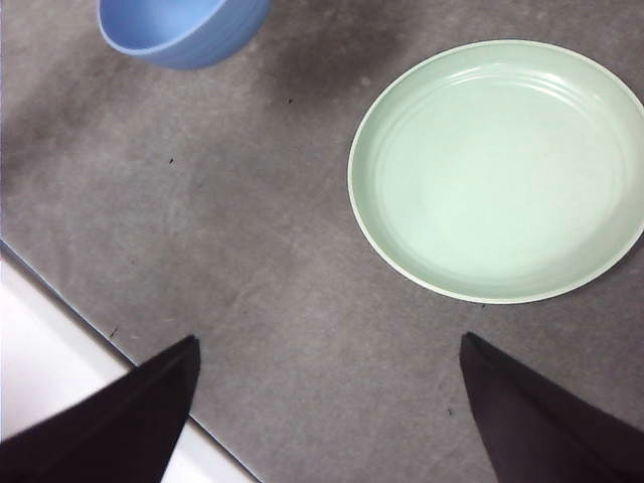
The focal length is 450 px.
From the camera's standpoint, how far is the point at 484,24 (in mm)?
378

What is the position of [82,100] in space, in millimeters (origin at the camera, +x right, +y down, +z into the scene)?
(-258, -146, 474)

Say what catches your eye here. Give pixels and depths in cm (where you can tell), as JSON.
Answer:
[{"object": "bowl", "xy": [186, 29]}, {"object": "plate", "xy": [497, 166], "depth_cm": 33.2}, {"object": "white floor strip", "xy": [59, 352], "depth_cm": 37.4}]

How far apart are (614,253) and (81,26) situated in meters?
0.57

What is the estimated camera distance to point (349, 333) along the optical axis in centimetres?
32.1

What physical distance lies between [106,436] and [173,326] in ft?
0.96

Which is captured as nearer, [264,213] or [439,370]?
[439,370]

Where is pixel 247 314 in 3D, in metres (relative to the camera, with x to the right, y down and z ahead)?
(-0.063, 0.057, 0.345)

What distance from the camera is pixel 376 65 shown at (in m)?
0.39

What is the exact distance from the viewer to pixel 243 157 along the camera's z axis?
39.6 centimetres

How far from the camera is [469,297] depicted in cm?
28.8

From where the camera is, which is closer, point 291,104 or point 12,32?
point 291,104

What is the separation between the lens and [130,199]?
0.41m

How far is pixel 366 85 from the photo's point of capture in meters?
0.39

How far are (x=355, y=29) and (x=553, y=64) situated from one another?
172mm

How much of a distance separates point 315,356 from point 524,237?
0.544 feet

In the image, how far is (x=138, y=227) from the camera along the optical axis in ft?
1.31

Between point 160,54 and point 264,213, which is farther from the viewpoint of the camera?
point 264,213
